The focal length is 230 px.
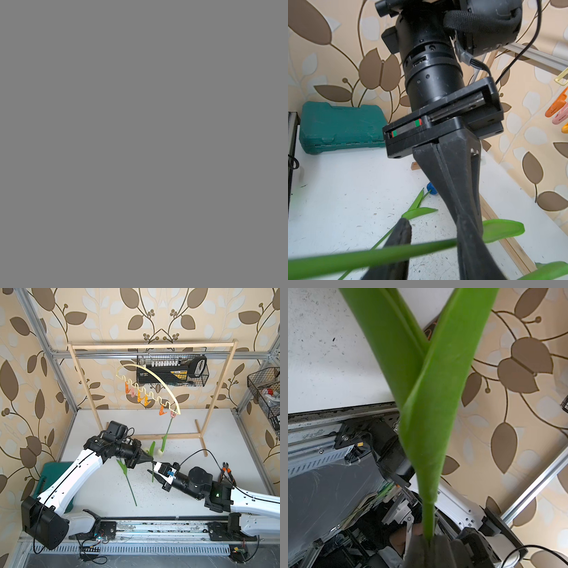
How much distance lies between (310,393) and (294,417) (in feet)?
0.160

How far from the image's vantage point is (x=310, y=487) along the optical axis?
0.511 metres

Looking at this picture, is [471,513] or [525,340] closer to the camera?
[471,513]

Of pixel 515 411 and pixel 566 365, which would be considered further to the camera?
pixel 515 411

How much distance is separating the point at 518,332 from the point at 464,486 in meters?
0.501

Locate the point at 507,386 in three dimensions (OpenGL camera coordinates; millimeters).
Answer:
(245, 122, -704)

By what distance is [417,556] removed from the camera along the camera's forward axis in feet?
0.265

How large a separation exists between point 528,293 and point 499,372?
0.218m

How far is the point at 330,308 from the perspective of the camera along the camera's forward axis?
0.278m

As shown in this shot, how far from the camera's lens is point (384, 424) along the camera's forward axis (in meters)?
0.521

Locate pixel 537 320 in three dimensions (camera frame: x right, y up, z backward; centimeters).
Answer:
(31.2, 28.8, -64.2)

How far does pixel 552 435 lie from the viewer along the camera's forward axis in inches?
26.32

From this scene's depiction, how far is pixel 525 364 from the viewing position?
2.206 ft

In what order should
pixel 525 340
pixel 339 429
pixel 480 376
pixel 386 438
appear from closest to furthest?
pixel 339 429 → pixel 386 438 → pixel 525 340 → pixel 480 376

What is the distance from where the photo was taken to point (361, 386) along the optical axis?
42.9cm

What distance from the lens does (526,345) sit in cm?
66.5

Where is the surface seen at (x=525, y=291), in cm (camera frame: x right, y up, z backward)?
(28.1, 36.6, -64.3)

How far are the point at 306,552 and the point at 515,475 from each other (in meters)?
0.694

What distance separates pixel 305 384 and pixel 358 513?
2.286 feet

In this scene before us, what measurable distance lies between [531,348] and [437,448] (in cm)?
68.0

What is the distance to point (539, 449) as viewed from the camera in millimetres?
690

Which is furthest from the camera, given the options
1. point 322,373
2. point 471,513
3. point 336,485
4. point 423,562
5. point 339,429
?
point 336,485

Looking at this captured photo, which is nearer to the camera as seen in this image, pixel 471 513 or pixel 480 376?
pixel 471 513
